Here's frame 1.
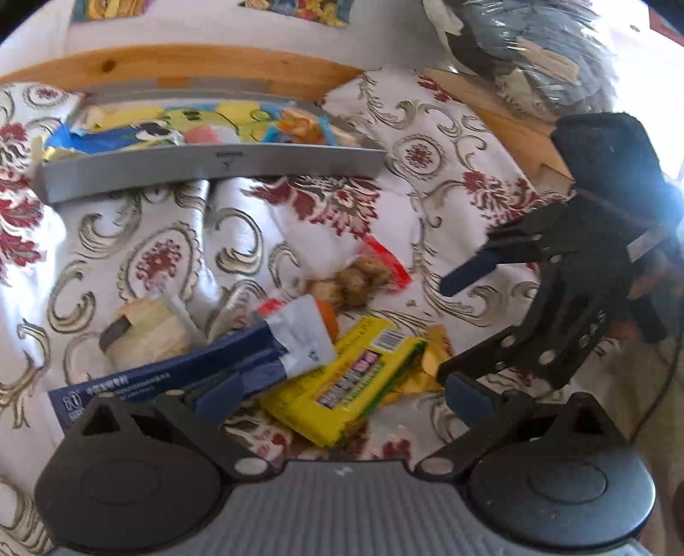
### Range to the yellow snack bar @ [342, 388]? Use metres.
0.177

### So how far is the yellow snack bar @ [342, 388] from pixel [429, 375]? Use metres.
0.060

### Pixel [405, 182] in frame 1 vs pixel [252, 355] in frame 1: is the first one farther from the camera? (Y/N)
Y

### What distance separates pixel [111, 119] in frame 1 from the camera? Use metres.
0.282

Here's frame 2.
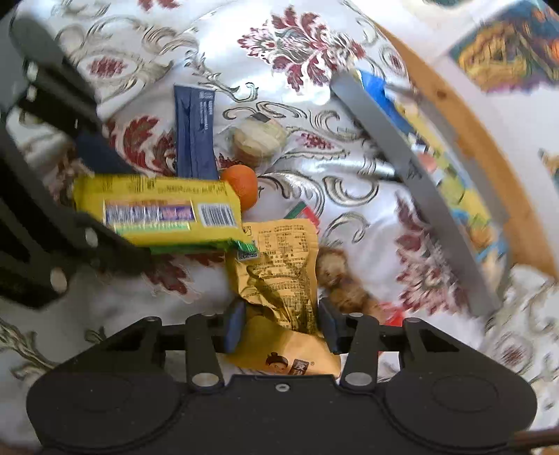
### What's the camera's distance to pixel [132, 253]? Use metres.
0.107

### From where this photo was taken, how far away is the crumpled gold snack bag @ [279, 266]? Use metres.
0.141

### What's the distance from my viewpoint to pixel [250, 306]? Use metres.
0.135

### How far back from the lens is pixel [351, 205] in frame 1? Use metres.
0.290

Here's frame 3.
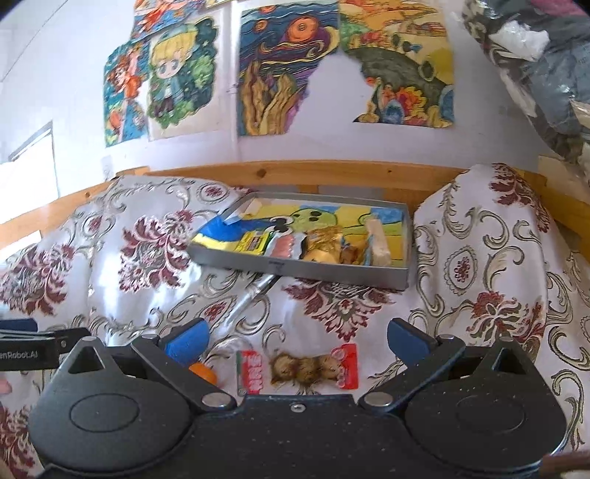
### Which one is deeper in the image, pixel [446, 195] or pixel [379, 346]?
pixel [446, 195]

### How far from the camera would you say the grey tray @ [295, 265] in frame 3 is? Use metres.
0.379

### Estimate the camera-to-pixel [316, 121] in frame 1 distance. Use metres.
0.332

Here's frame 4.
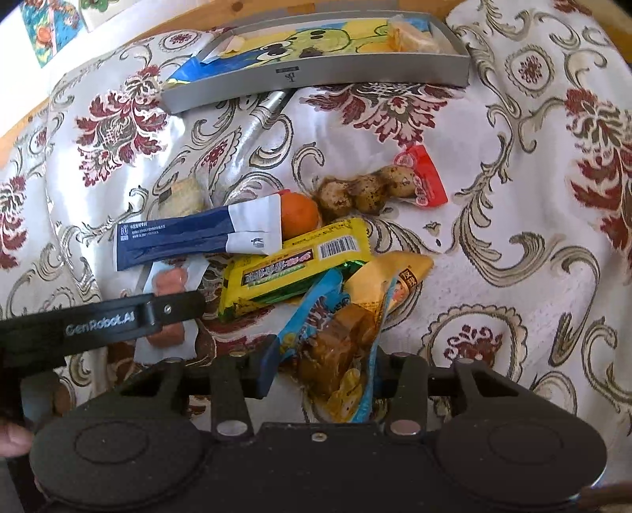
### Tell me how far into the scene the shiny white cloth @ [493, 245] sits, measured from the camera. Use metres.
0.176

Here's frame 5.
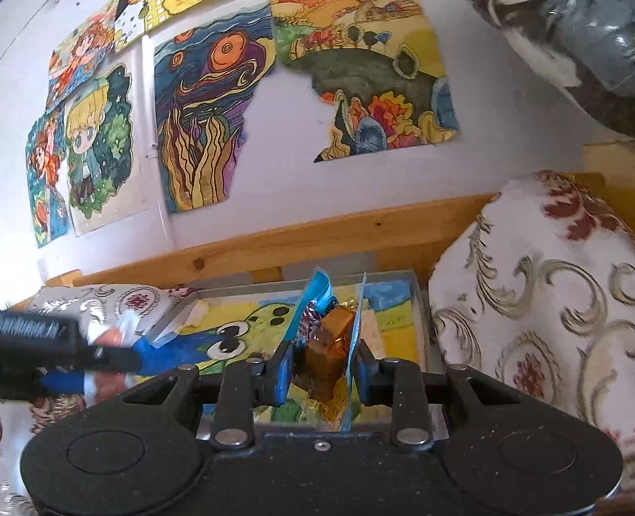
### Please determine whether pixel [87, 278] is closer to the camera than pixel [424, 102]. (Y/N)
N

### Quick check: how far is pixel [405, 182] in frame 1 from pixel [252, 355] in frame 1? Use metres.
0.266

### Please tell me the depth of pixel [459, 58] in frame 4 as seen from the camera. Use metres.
0.198

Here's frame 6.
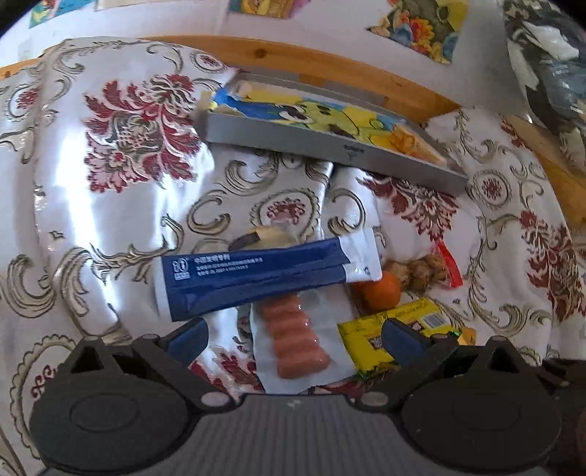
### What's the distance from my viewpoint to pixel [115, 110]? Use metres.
0.212

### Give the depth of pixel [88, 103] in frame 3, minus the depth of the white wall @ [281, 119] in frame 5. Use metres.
0.241

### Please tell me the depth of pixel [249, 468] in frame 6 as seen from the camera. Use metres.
0.038

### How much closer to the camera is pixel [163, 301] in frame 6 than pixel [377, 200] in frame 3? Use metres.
0.385

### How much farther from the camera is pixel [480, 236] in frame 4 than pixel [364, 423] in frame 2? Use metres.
0.143

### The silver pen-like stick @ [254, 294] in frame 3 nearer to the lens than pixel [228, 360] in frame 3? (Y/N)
N

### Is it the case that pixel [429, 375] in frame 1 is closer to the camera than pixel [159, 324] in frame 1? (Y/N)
N

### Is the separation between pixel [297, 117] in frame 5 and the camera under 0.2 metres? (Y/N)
N

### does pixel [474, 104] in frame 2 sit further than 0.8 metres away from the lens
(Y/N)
N

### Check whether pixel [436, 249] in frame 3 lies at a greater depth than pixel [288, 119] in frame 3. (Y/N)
N

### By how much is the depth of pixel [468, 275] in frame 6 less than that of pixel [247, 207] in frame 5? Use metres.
0.221

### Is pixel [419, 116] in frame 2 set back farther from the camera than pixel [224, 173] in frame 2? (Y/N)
Y

